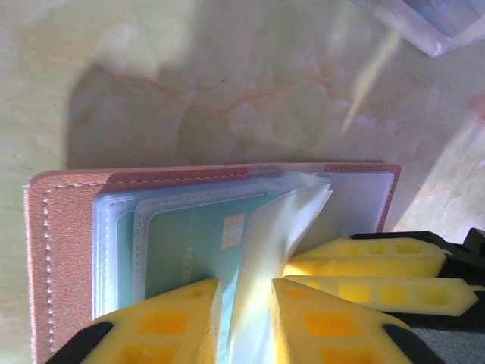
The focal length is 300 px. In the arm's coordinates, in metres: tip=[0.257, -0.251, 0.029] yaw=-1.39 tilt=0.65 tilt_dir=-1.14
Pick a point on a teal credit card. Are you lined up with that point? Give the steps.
Teal credit card: at (189, 246)
Going straight down, the gripper lands at: (236, 266)
Offset right in the picture: about -0.016 m
Offset up in the picture: about 0.016 m
Picture right, in the arm's axes = (cos(yaw), sin(yaw)) = (cos(-1.39), sin(-1.39)) = (0.180, -0.984)
Picture up, in the arm's axes = (-sin(yaw), cos(yaw)) = (0.984, 0.180)
Move = offset right * picture right + offset up * picture up = -0.016 * (0.180, -0.984) + 0.016 * (0.984, 0.180) = (0.013, 0.019) m
New position = tip + move = (0.257, -0.251) + (0.013, 0.019) = (0.270, -0.232) m
Distance to move = sqrt(0.013^2 + 0.019^2) = 0.023 m
Lined up (within 0.02 m)? 0.023 >= 0.02, so no
